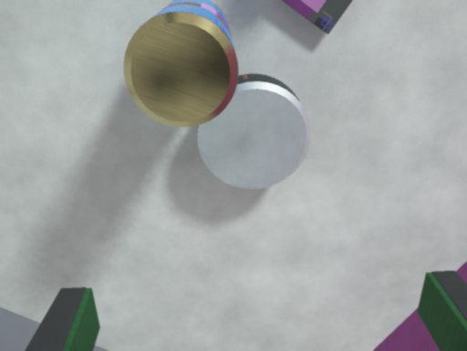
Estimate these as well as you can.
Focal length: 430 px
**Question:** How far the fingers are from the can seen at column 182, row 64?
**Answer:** Approximately 11.7 centimetres

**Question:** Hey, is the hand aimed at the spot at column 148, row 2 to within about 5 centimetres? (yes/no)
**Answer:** No

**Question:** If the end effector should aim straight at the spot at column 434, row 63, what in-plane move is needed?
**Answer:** 16.0 centimetres right and 1.1 centimetres up

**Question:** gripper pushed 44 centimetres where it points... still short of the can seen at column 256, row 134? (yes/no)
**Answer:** No

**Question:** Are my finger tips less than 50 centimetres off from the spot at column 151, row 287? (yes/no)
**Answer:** Yes

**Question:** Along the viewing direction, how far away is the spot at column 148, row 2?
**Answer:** Approximately 30.4 centimetres

